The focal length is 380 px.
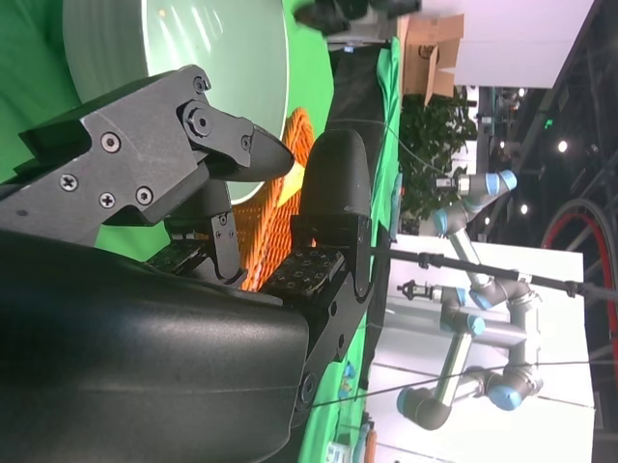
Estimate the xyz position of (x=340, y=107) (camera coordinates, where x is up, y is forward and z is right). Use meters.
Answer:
(0.412, 1.256, 0.089)

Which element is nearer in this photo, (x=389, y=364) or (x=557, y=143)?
(x=389, y=364)

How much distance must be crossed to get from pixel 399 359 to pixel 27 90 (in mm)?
2022

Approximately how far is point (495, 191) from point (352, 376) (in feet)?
2.657

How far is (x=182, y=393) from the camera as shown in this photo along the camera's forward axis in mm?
79

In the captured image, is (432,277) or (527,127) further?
(527,127)

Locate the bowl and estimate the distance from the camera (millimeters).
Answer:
(213, 49), 318 millimeters

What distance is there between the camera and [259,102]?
323 mm

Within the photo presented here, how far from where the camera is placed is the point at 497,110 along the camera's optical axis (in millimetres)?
5300

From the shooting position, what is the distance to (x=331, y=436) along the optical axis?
2.843 feet

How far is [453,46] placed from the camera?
2323mm

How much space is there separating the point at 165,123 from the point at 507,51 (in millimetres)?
2964

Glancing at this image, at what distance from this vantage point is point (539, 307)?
1.638 meters

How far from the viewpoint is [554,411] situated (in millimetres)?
1760

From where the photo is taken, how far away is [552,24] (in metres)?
2.270

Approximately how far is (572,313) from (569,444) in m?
0.600

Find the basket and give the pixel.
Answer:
(281, 232)

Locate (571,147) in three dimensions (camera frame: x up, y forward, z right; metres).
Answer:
(1.138, 5.054, 3.499)

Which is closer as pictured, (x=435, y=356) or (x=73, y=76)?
(x=73, y=76)
